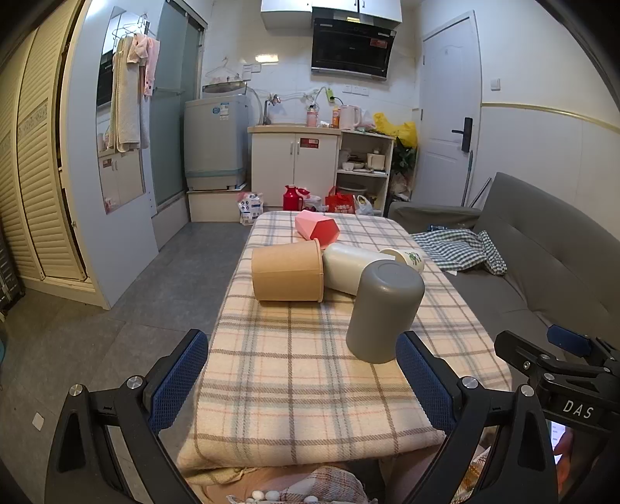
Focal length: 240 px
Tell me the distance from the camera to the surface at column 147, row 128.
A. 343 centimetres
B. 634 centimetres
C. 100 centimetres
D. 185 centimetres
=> C.
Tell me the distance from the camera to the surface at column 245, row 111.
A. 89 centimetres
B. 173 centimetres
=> B.
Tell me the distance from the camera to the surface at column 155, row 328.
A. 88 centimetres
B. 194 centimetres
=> A.
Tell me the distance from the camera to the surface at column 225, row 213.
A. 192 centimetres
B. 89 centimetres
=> A.
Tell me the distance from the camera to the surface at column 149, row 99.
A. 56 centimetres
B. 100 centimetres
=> B.
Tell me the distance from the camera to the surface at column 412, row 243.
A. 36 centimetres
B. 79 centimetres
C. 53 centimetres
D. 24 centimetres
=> C.
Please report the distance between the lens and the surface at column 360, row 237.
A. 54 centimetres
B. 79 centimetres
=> A.
